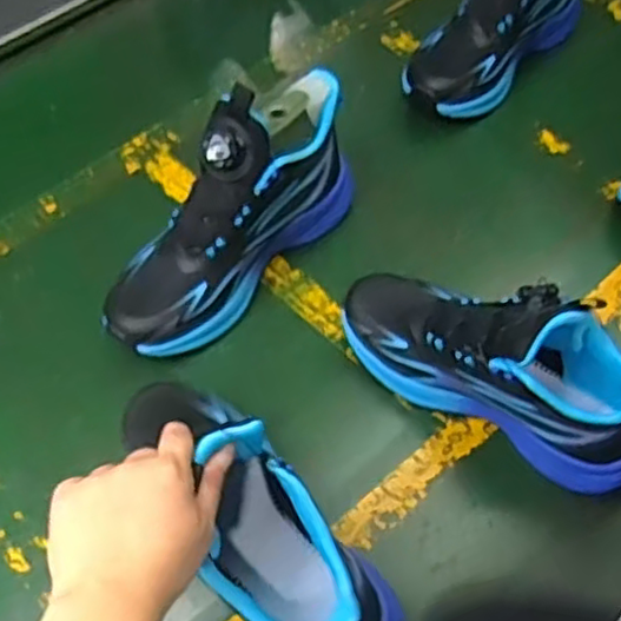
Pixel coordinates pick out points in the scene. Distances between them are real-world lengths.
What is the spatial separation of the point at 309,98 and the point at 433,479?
12.93 inches

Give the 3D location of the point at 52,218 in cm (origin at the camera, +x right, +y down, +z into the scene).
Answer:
(-23.3, -7.9, 76.6)

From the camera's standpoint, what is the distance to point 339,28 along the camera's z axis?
92.3 centimetres

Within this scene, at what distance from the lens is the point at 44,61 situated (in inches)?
34.91

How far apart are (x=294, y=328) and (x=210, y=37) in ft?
1.416

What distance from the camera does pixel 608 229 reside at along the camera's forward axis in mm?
741

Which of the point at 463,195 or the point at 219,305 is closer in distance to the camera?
the point at 219,305

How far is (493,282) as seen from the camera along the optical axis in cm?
71.3

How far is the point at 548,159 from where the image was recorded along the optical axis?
795 mm

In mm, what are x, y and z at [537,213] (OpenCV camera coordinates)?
(221, -91, 759)

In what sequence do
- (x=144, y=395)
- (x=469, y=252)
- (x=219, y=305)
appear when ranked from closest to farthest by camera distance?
(x=144, y=395) < (x=219, y=305) < (x=469, y=252)

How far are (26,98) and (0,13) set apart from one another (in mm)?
129

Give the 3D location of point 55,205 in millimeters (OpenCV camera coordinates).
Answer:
(-232, -91, 774)

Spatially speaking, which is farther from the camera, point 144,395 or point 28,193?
point 28,193

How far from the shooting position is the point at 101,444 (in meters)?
0.619

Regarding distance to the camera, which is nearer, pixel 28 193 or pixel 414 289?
pixel 414 289

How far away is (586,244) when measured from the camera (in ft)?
2.421

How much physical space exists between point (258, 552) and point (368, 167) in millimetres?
405

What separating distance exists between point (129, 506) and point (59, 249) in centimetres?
41.3

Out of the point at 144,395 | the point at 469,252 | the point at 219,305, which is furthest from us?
the point at 469,252

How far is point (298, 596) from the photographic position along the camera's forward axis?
0.493m

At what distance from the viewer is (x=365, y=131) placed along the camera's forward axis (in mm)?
819

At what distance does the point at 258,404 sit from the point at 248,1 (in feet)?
1.799
